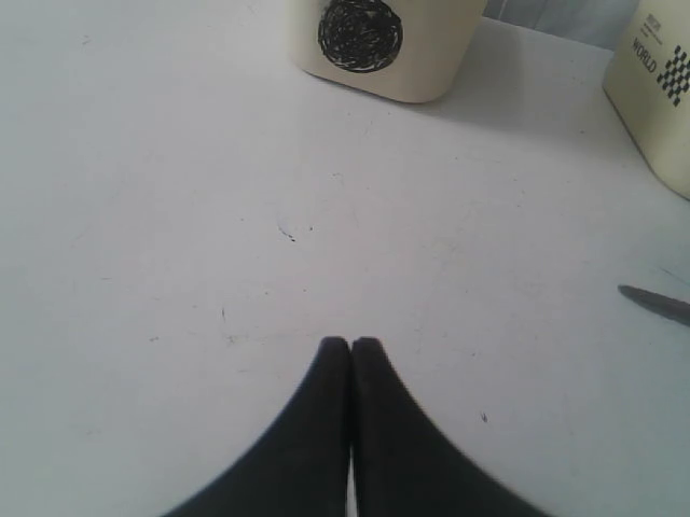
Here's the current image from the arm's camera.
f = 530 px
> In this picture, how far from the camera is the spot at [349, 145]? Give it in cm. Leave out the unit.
36.0
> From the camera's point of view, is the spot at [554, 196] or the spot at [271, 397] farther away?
spot at [554, 196]
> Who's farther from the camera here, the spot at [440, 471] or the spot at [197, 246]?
spot at [197, 246]
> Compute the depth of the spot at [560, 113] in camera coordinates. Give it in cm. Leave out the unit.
44.4
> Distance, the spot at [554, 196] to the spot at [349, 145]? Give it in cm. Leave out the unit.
14.2
